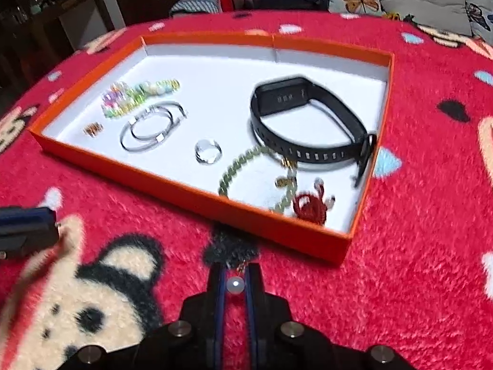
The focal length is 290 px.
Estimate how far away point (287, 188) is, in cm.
17.1
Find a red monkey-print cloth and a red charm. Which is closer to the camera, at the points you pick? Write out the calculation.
Red monkey-print cloth: pixel (479, 262), depth ≈ 12.1 cm
Red charm: pixel (311, 207), depth ≈ 14.9 cm
Depths: 12.1 < 14.9
Closer to the camera: red monkey-print cloth
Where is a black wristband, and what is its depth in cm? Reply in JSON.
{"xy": [289, 93], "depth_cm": 20.6}
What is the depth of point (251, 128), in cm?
21.1
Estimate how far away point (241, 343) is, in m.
0.124
